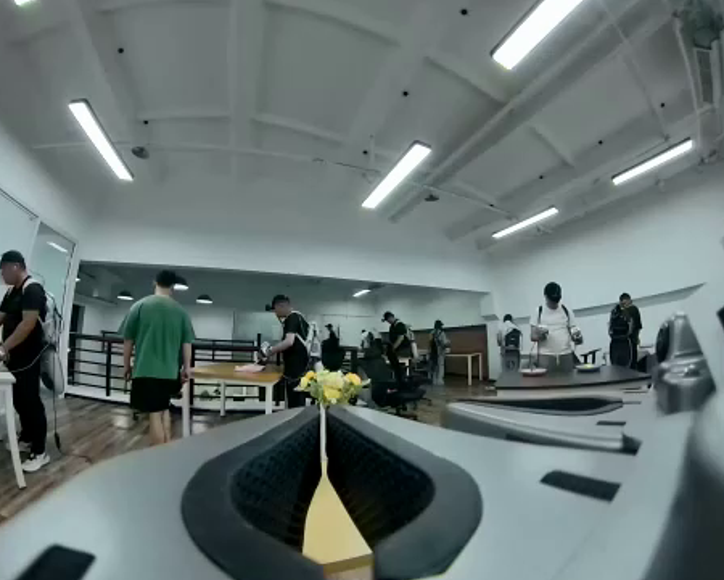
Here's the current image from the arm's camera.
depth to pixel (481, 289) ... 5.766 m
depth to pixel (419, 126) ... 2.921 m
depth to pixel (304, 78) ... 2.154 m
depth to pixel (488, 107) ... 2.564 m
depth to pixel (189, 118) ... 2.232 m
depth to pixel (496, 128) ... 2.695 m
